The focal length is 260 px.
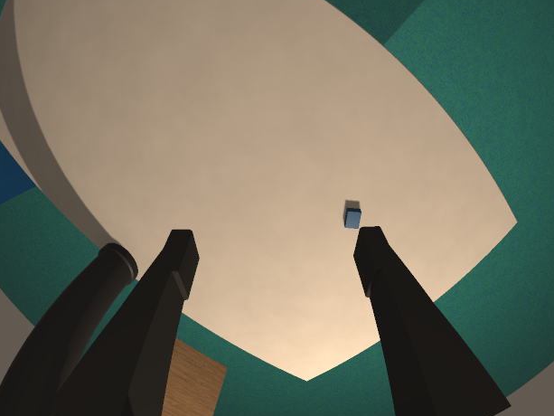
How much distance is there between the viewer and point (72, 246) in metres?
1.625

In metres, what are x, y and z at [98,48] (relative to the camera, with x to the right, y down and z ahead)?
(-0.278, -0.250, 0.290)

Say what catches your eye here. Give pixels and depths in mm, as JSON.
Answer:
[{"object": "block", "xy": [352, 218], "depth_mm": 344}]

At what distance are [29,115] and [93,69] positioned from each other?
0.222 m

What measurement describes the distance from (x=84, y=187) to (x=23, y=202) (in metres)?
2.187

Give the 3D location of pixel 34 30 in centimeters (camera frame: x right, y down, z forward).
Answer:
(-47.3, -35.1, 27.1)

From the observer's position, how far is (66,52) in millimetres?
292

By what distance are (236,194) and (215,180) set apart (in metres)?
0.035

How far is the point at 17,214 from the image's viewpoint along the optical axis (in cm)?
162.4

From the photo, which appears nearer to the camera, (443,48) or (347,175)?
(347,175)

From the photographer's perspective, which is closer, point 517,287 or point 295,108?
point 295,108

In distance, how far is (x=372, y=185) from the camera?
13.20 inches

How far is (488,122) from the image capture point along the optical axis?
97.7 cm

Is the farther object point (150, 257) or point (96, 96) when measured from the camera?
point (150, 257)

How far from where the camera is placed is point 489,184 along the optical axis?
0.308 m

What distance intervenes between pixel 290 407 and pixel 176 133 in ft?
9.280

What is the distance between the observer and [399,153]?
0.314 metres

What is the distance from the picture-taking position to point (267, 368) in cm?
186.8
